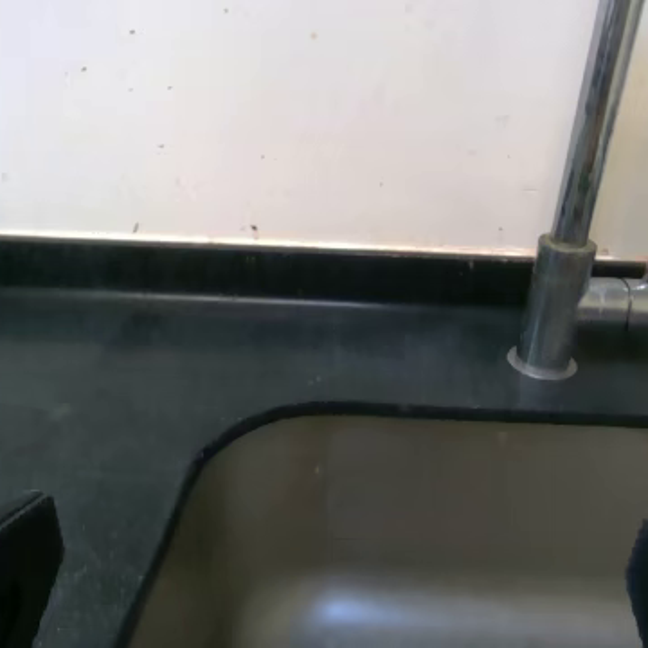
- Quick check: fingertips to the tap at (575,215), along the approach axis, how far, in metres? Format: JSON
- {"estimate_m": 0.286}
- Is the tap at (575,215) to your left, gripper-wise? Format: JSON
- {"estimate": false}
